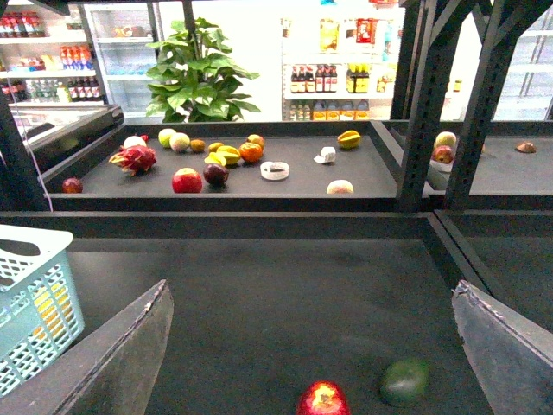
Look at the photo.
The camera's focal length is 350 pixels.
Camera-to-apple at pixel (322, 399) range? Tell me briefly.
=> Maybe 44.9 cm.
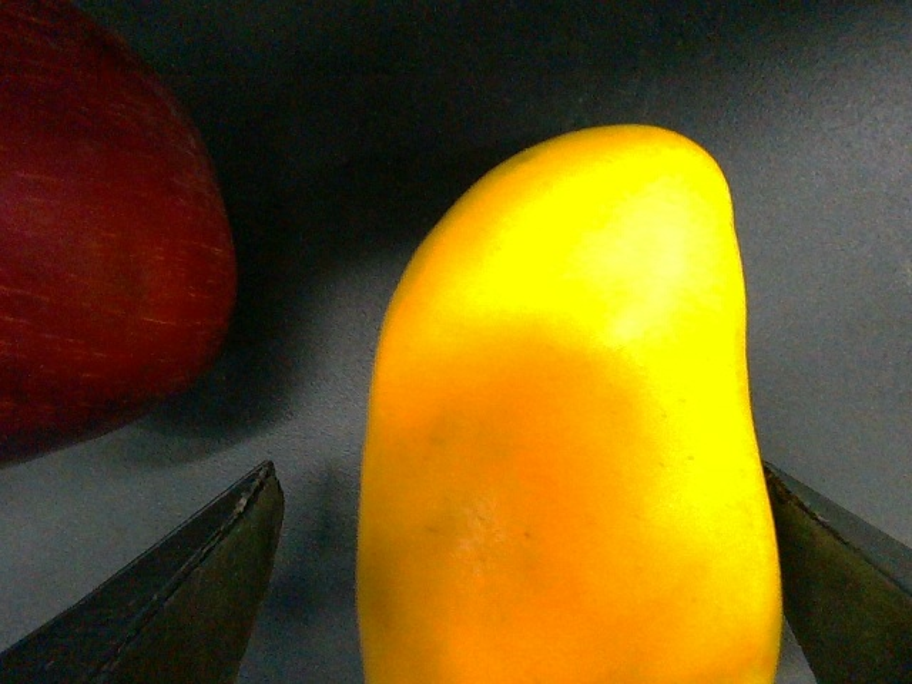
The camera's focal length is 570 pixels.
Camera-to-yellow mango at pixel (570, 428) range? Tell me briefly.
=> Maybe 7.0 cm.
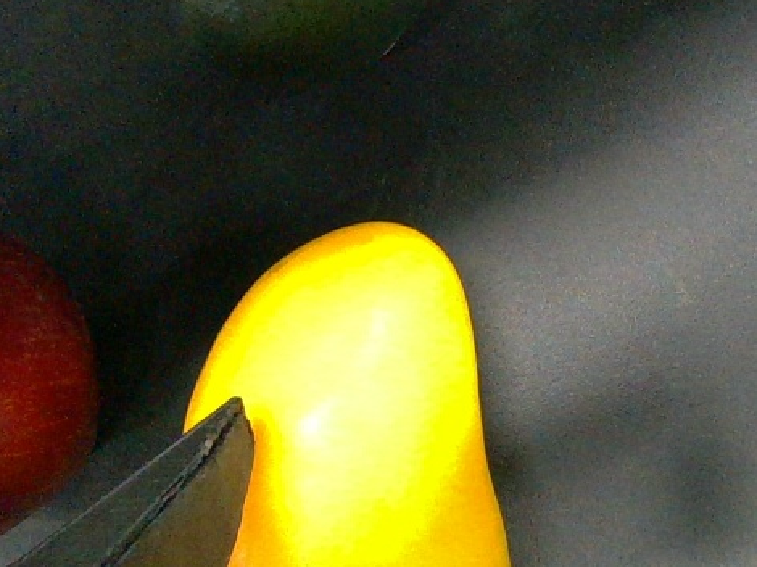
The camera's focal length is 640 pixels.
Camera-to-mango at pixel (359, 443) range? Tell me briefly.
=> Maybe 10.3 cm.
